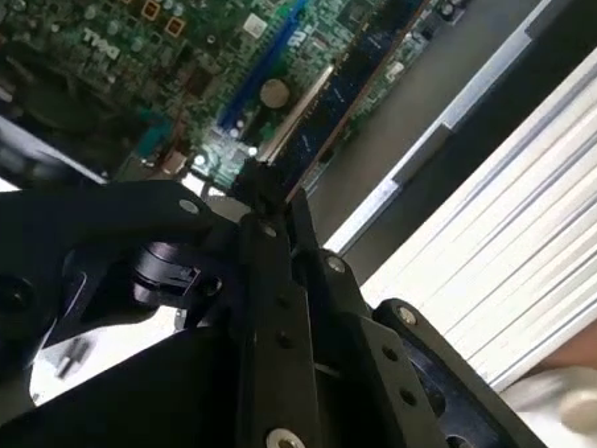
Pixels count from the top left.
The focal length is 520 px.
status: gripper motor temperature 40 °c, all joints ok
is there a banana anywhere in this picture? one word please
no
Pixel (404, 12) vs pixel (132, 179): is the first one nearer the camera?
Yes.
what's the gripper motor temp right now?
40 °c
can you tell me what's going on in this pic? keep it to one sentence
a black robotic gripper is reaching over a green circuit board with slots and small components, next to a white ridged surface.
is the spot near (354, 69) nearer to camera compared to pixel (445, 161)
Yes.
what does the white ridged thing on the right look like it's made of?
maybe plastic or painted metal
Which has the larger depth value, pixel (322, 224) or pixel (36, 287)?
Pixel (322, 224).
